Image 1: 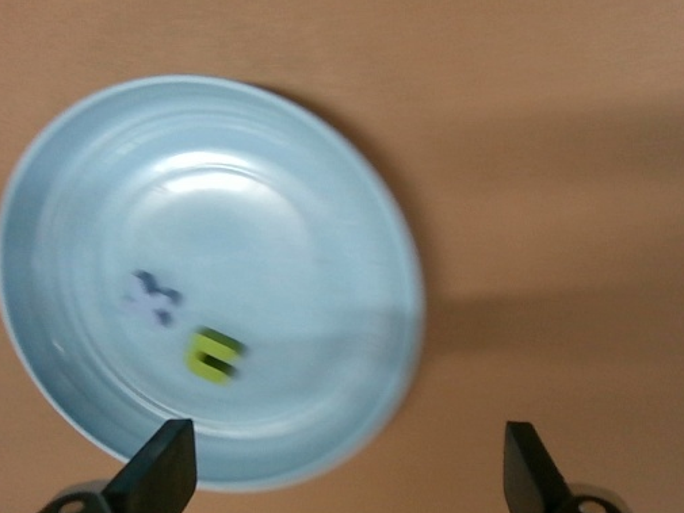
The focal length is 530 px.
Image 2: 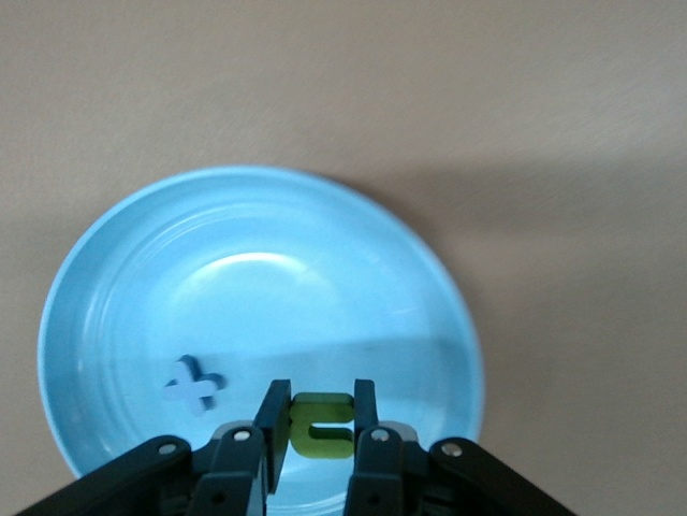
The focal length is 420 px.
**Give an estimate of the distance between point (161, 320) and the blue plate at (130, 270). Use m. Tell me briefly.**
roughly 0.028 m

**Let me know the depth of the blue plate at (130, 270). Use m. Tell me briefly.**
Its depth is about 0.195 m.

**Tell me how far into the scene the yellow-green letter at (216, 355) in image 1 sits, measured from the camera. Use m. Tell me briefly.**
Its depth is about 0.269 m.

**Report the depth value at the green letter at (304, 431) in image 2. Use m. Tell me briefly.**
0.149 m from the camera.

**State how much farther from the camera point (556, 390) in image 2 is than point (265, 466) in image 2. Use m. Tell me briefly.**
0.083 m.

